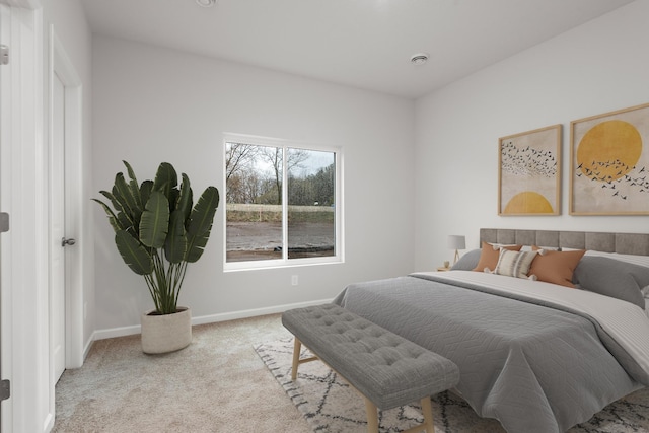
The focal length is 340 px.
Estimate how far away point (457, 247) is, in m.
3.742
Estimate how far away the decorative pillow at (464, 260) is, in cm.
329.4
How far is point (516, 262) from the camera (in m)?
2.758
